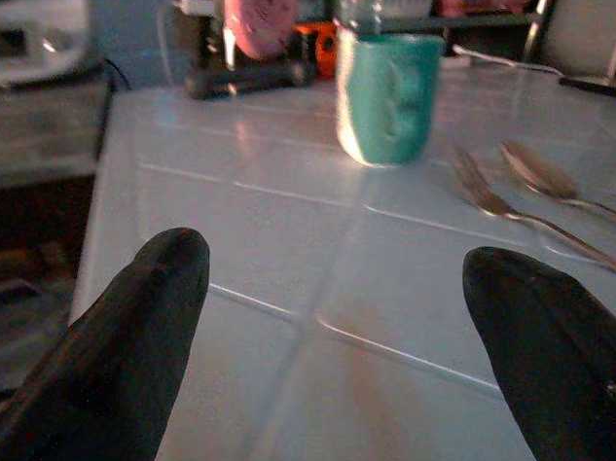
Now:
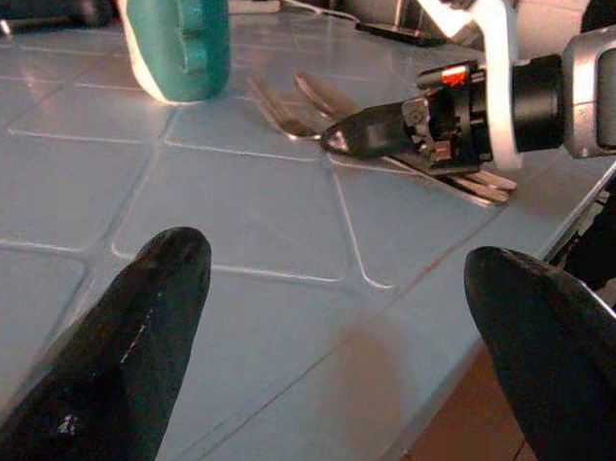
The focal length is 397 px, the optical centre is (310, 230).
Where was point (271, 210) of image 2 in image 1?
hidden
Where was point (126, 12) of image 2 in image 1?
[345, 86]
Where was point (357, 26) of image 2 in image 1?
[561, 81]
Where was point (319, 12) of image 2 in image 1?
[514, 66]
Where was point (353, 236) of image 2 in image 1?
hidden
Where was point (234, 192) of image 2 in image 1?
[436, 272]
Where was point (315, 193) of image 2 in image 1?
hidden
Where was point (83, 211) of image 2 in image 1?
[293, 272]
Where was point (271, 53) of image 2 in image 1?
[463, 113]
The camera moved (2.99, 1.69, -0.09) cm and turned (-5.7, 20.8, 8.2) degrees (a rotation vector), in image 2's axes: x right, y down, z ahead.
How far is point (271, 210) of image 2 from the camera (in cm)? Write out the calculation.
Match in image 1: hidden, so can't triangulate
Depth by eye ≈ 19.6 cm
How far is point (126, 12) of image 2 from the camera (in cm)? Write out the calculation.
Match in image 1: (345, 86)
Lens distortion: small
Corrected for the turn = (345, 86) rotated by (5.7, -20.8, -8.2) degrees = (170, 38)
Shift in x = 170 - 126 = 44 px
Pixels from centre = 170 - 310 = -140 px
Depth = (focal length * move right - pixels from centre * move ahead) / shift = (397 * 2.99 - (-140) * (-0.09)) / 44 = (1187.03 - 12.6) / 44 = 1174.43 / 44 = 26.7 cm
